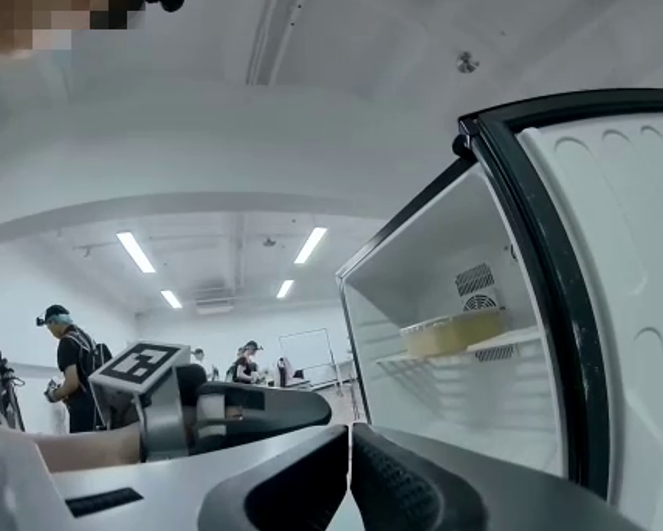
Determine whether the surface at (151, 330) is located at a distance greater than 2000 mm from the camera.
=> Yes.
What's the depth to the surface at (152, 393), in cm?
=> About 12.5 cm.
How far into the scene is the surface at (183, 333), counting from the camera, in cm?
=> About 435.7 cm.
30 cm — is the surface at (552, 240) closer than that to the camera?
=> Yes.
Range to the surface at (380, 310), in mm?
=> About 531 mm.
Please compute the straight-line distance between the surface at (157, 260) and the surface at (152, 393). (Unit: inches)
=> About 160.9 in.
